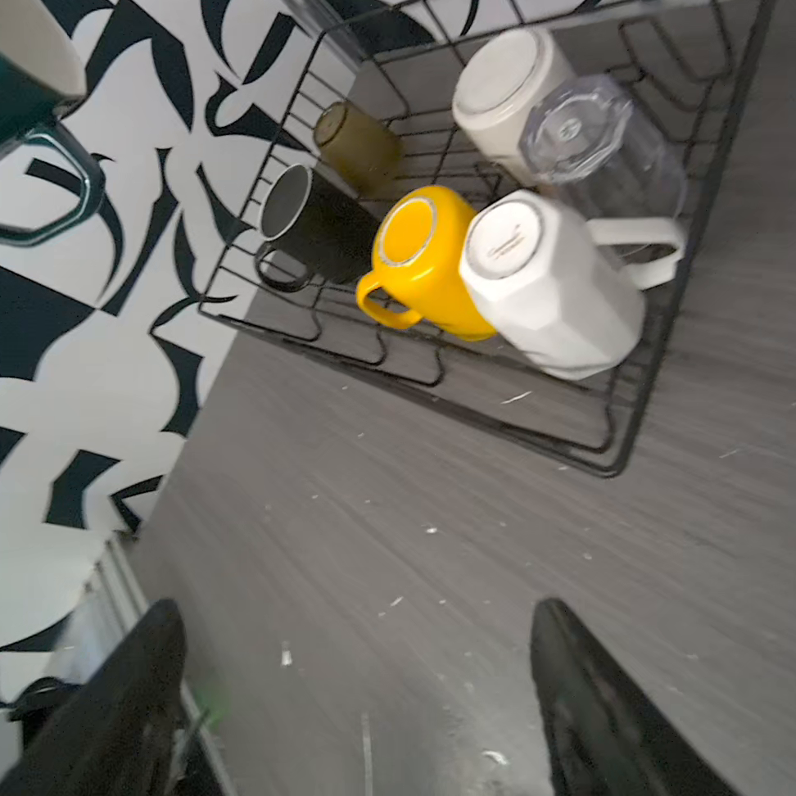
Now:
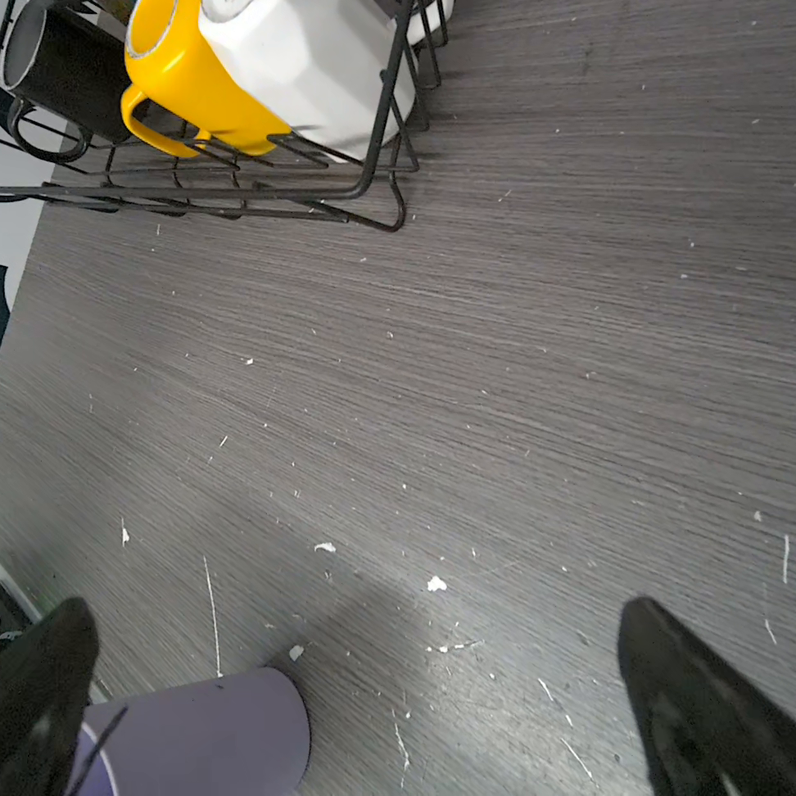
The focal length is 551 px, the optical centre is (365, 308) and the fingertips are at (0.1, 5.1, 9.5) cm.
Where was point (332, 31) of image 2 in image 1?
[582, 294]
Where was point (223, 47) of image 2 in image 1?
[481, 295]
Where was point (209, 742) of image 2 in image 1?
out of view
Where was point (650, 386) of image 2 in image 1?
out of view
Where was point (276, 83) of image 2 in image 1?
[523, 327]
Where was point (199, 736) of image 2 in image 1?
out of view
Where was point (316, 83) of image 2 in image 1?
[560, 332]
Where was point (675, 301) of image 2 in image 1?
out of view
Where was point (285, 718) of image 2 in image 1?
out of view
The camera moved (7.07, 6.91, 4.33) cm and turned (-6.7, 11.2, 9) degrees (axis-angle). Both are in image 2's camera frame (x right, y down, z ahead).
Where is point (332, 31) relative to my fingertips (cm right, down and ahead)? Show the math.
Same point in image 1: (582, 294)
Lens distortion: small, but non-square pixels can throw off triangulation
Estimated depth ≈ 26.4 cm
Right of the camera ≈ -1.6 cm
Down from the camera ≈ -12.4 cm
Offset = (right, down, depth) - fingertips = (-1.6, -12.4, 26.4) - (0.1, 5.1, 9.5) = (-1.7, -17.5, 16.9) cm
Would the fingertips close on that exact spot? no
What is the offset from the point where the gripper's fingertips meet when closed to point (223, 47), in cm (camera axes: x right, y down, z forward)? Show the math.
Same point in image 1: (481, 295)
Lens distortion: small, but non-square pixels can throw off triangulation
Estimated depth ≈ 26.3 cm
Right of the camera ≈ -6.8 cm
Down from the camera ≈ -11.6 cm
Offset = (right, down, depth) - fingertips = (-6.8, -11.6, 26.3) - (0.1, 5.1, 9.5) = (-6.9, -16.7, 16.8) cm
Would the fingertips close on that exact spot? no
